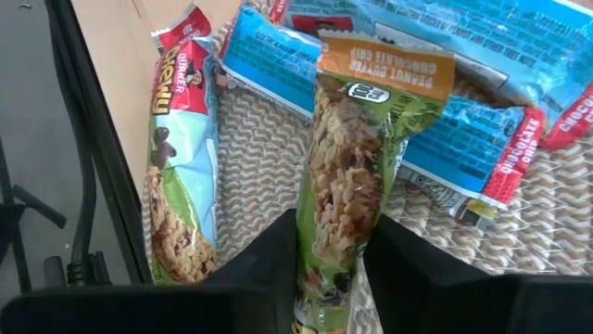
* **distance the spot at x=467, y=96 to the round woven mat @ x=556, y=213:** 0.049 metres
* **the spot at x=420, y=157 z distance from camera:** 0.098 metres
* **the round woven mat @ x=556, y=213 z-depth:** 0.099 metres
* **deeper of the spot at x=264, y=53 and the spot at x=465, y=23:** the spot at x=264, y=53
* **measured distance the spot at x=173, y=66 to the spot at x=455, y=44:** 0.107 metres
